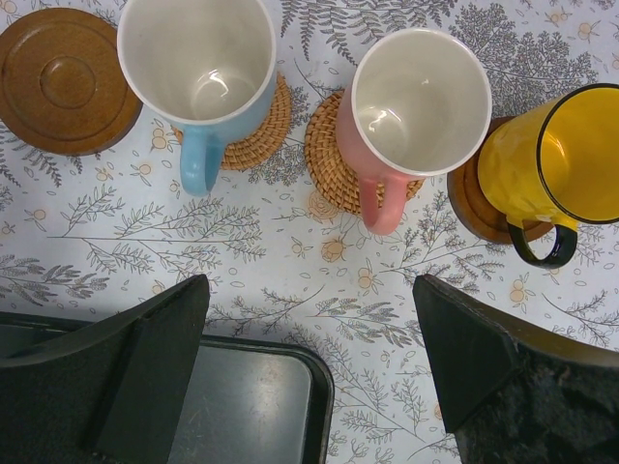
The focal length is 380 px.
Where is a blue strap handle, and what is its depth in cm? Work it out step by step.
Pixel: (203, 150)
Endpoints: (197, 196), (205, 129)
Size in pixels = sqrt((205 - 197)^2 + (196 - 129)^2) = 67 px
Actual size ≈ 3.8 cm
Distance = focal length * actual size / size in pixels = 380 * 3.8 / 67 = 21.6 cm
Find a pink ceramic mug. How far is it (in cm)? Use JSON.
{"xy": [416, 110], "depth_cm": 28.4}
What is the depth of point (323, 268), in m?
0.316
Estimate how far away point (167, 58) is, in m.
0.241
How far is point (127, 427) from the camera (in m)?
0.086
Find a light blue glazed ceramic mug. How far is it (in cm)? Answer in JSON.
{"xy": [196, 58], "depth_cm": 27.2}
